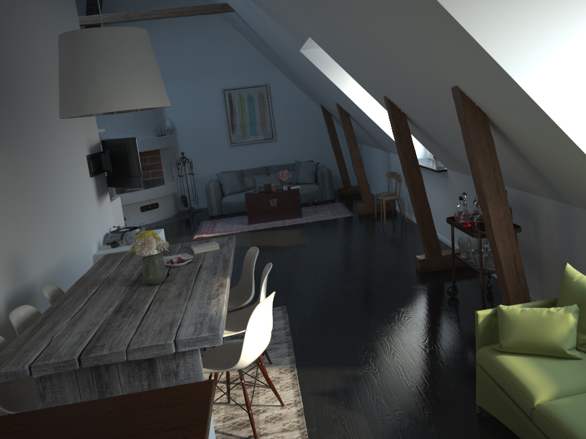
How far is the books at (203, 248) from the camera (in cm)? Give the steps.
Endpoints: (192, 249), (218, 244)
Actual size ~ 22.6 cm
Size in the image = sqrt((218 - 192)**2 + (249 - 244)**2) = 26 px
Focal length ~ 590 px
Distance = focal length * actual size / size in the image = 590 * 22.6 / 26 = 512.8 cm
